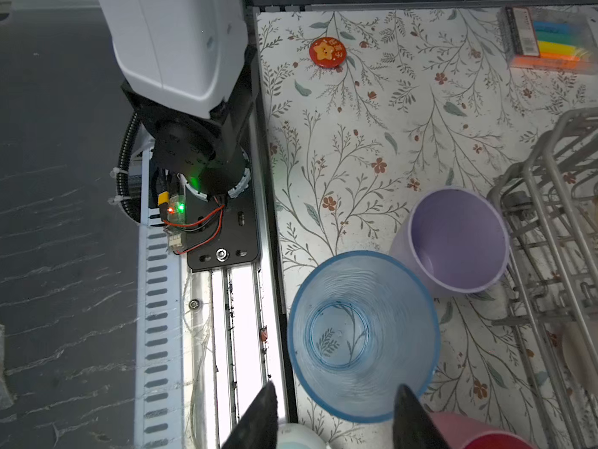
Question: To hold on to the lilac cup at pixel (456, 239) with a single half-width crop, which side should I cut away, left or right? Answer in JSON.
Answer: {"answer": "left"}

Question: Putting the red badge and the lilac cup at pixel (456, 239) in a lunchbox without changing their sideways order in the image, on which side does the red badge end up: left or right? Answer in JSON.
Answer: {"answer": "left"}

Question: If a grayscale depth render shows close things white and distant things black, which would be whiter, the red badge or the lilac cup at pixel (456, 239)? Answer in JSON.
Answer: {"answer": "the lilac cup"}

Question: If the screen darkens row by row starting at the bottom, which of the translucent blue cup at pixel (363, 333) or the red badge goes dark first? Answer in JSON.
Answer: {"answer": "the translucent blue cup"}

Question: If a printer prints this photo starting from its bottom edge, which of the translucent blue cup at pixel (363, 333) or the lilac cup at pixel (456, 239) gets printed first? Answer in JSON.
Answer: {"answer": "the translucent blue cup"}

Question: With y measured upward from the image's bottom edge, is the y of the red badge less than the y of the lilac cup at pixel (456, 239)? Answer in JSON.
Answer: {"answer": "no"}

